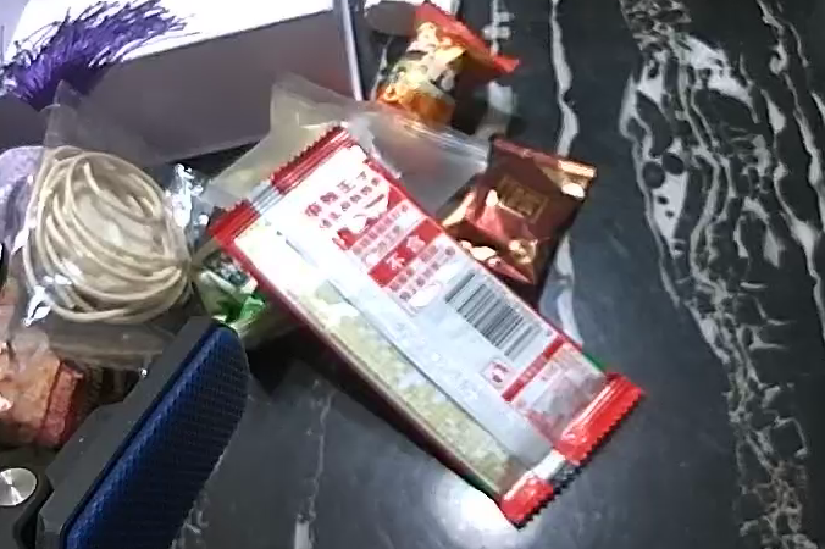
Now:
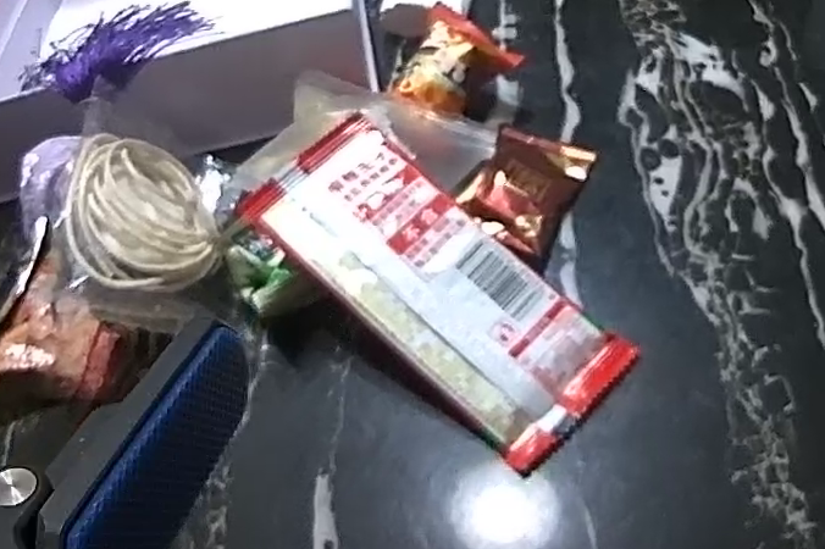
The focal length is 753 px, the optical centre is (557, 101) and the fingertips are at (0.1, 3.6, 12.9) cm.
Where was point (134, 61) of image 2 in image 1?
[100, 65]
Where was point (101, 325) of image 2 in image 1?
[62, 364]
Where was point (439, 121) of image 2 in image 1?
[426, 132]
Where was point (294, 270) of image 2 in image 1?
[269, 300]
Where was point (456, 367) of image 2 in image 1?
[445, 411]
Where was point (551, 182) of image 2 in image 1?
[546, 201]
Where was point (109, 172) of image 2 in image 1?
[70, 190]
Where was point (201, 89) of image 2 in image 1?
[174, 93]
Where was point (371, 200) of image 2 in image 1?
[352, 225]
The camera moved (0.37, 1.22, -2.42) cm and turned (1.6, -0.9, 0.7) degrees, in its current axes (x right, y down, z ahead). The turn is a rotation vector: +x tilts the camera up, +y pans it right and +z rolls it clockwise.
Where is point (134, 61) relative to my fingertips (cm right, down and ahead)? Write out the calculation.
In image 1: (100, 65)
Lens distortion: noticeable, but triangulation still works here
Corrected for the turn = (100, 65) rotated by (-1.6, 0.9, -0.7) degrees = (116, 92)
Shift in y = 92 - 61 = 31 px
Pixels from centre = 92 - 101 = -9 px
Depth = (focal length * move down - pixels from centre * move ahead) / shift = (753 * 1.22 - (-9) * (-2.42)) / 31 = (918.66 - 21.78) / 31 = 896.88 / 31 = 28.9 cm
Right of the camera ≈ -18.3 cm
Down from the camera ≈ -1.7 cm
Offset = (right, down, depth) - fingertips = (-18.3, -1.7, 28.9) - (0.1, 3.6, 12.9) = (-18.4, -5.3, 16.0) cm
Between the fingers? no
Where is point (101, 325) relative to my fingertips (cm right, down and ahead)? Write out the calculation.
In image 1: (62, 364)
Lens distortion: too large to triangulate
Depth by eye ≈ 20.2 cm
Right of the camera ≈ -14.6 cm
Down from the camera ≈ 7.2 cm
Offset = (right, down, depth) - fingertips = (-14.6, 7.2, 20.2) - (0.1, 3.6, 12.9) = (-14.7, 3.6, 7.3) cm
Between the fingers? no
